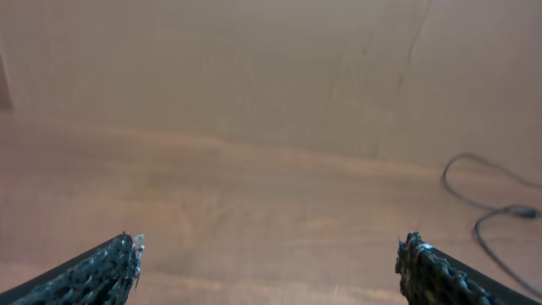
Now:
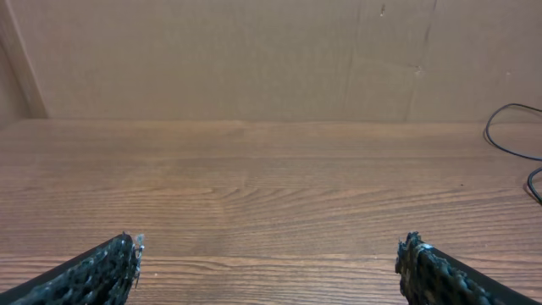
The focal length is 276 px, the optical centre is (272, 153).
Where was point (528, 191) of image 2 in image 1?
[474, 236]
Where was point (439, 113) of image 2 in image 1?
[404, 155]
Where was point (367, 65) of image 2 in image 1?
[344, 102]
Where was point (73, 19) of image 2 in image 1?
[59, 16]
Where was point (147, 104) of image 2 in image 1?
[124, 110]
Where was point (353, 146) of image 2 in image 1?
[324, 177]
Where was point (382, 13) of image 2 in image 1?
[362, 57]
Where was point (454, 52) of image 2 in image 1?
[421, 102]
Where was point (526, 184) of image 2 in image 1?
[473, 229]
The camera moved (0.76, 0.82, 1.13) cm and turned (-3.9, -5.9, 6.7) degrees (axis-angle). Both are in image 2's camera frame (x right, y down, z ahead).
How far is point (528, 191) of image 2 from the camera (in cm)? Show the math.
In image 1: (474, 236)
Lens distortion: small
With the camera's turn undone = (474, 236) rotated by (3.9, 5.9, -6.7) degrees = (526, 195)
Disparity in y = 195 − 191 = 4 px, too small to triangulate
Depth by eye ≈ 40.4 cm
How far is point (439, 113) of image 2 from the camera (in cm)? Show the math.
In image 1: (404, 155)
Lens distortion: small
With the camera's turn undone = (404, 155) rotated by (3.9, 5.9, -6.7) degrees = (440, 118)
Disparity in y = 118 − 113 = 5 px, too small to triangulate
Depth by eye ≈ 62.3 cm
